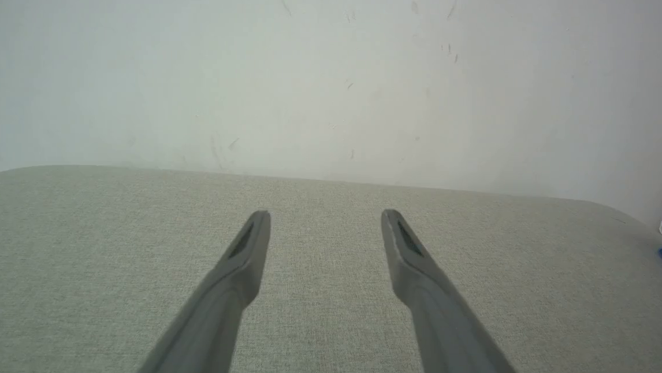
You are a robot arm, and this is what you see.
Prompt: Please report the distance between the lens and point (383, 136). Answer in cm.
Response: 55.7 cm

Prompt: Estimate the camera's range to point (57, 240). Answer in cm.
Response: 26.1 cm

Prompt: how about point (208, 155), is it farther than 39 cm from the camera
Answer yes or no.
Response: yes

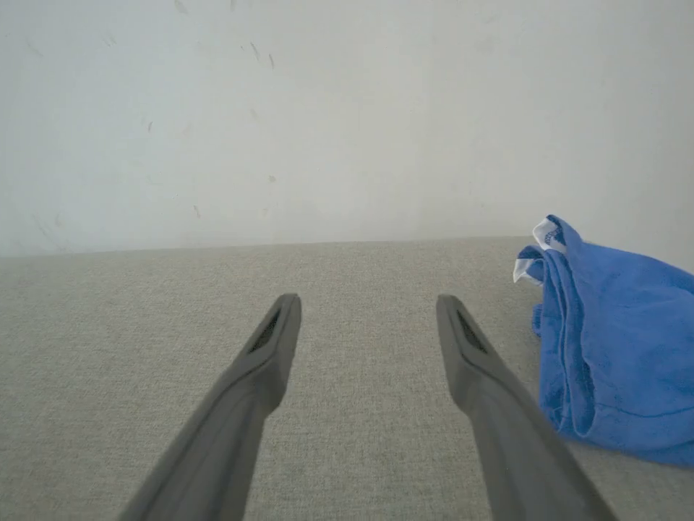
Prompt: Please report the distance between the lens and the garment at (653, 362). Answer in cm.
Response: 20.4 cm

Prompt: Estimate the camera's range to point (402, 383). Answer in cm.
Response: 23.7 cm

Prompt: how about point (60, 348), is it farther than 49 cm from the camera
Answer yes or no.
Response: no

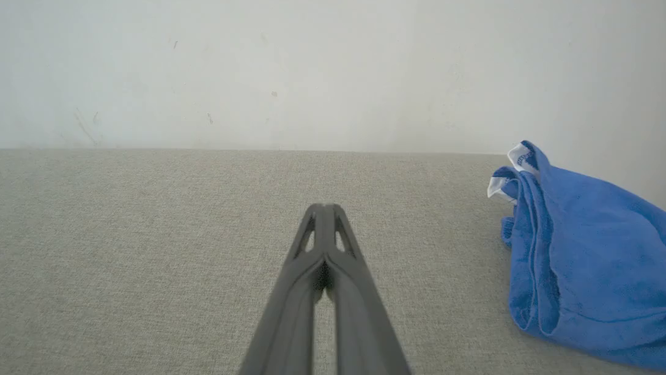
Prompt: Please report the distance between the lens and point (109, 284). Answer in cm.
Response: 22.5 cm

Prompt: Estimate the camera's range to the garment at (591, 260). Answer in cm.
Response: 22.2 cm

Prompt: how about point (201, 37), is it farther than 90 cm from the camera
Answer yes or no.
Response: no

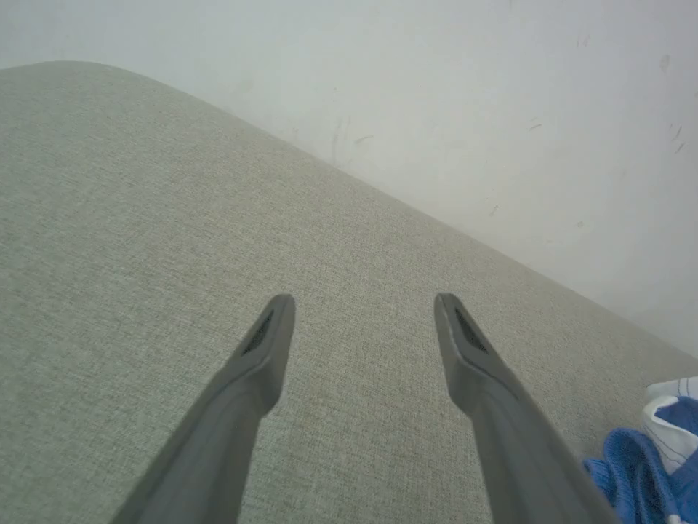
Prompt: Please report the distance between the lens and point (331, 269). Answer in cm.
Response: 26.2 cm

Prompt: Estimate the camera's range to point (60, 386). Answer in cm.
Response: 15.8 cm

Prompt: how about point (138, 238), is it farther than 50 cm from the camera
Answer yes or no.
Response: no

